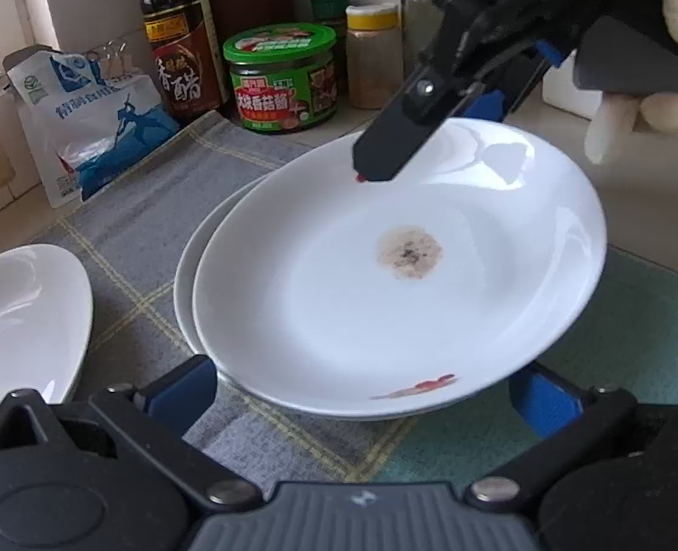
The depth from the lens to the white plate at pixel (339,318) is 0.19 meters.
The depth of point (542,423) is 0.11 meters.
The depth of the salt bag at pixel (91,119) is 0.34 meters.
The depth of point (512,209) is 0.18 meters.
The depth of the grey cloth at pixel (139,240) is 0.29 meters.
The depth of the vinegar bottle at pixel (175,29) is 0.35 meters.
